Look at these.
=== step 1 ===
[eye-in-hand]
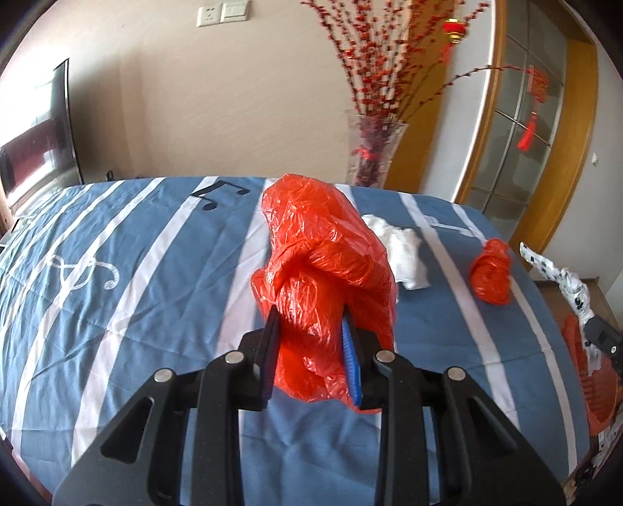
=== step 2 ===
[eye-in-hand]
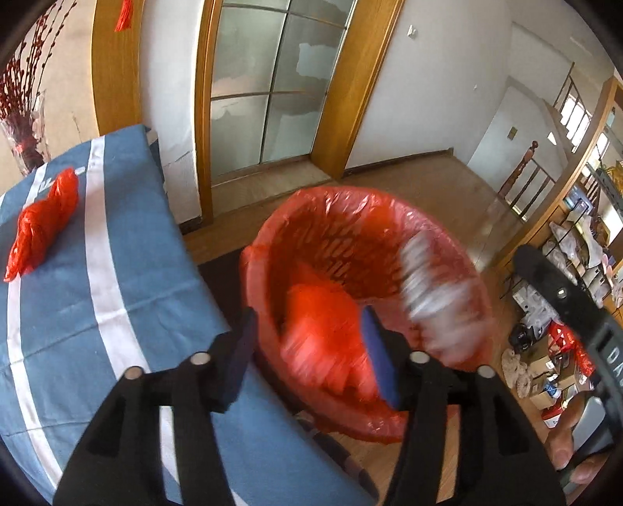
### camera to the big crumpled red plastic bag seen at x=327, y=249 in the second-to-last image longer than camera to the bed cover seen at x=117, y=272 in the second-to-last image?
No

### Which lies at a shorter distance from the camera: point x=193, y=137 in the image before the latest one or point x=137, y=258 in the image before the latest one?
Point x=137, y=258 in the image before the latest one is nearer the lens.

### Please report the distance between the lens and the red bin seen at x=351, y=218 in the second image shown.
31.3cm, roughly.

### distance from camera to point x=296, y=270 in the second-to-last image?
Maybe 11.8cm.

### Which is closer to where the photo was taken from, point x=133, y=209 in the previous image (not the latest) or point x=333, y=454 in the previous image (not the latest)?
That's point x=333, y=454 in the previous image (not the latest).

